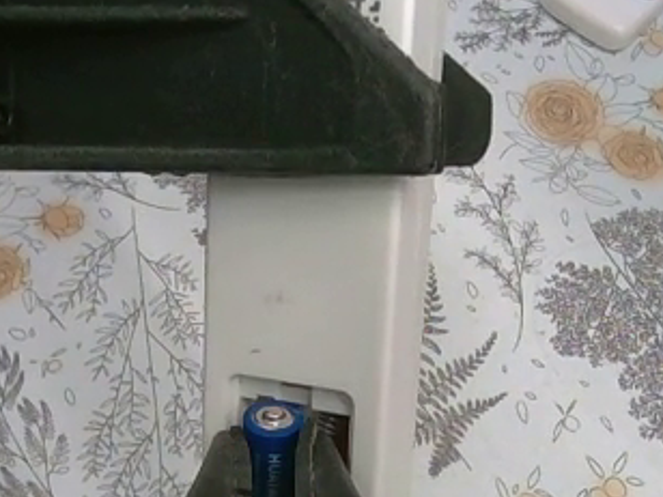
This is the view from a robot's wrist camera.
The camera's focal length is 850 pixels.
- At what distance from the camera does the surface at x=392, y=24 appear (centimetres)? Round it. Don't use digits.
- thirteen centimetres
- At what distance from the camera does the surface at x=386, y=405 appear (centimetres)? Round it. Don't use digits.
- fourteen centimetres
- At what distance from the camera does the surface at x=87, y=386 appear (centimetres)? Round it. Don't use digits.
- thirty-six centimetres
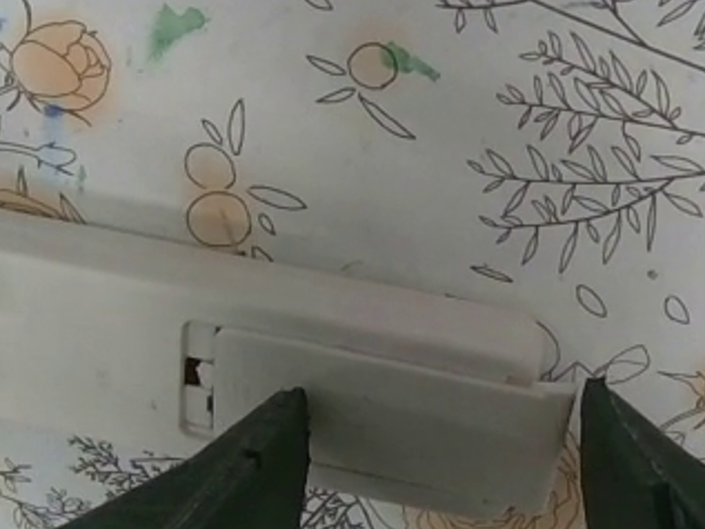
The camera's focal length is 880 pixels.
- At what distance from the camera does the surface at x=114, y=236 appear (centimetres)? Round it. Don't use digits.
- seventeen centimetres
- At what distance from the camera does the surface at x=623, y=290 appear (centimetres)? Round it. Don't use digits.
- fifteen centimetres
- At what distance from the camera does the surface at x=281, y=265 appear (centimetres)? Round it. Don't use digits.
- sixteen centimetres
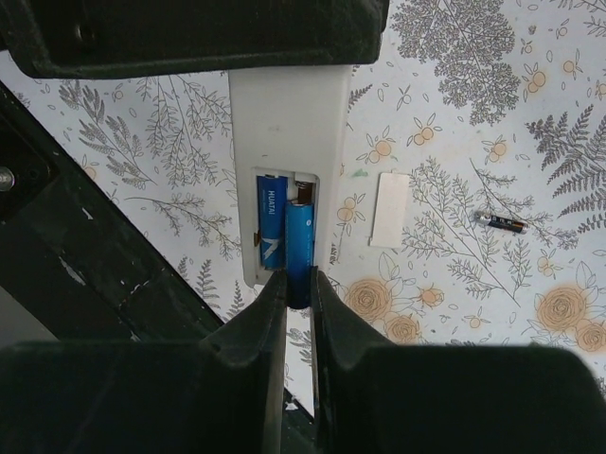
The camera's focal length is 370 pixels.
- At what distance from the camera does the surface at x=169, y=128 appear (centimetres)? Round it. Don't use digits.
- twenty-nine centimetres
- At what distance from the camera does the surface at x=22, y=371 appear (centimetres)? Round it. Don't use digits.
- three centimetres
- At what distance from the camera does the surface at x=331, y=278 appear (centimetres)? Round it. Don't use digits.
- thirty-two centimetres
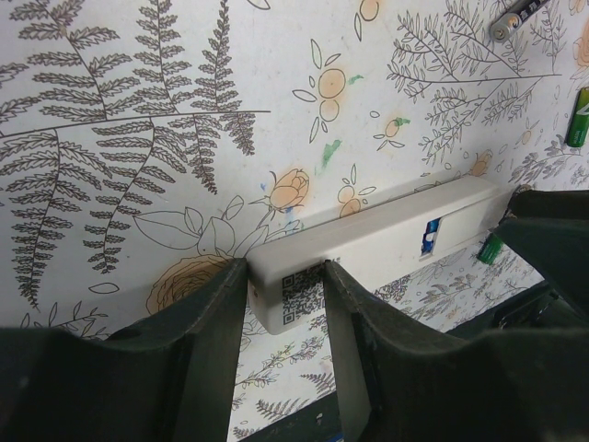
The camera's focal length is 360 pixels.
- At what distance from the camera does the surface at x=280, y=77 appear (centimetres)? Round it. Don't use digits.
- twelve centimetres
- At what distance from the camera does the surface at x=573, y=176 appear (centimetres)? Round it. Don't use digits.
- thirty-one centimetres
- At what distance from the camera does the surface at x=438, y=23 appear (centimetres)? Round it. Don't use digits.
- fifteen centimetres
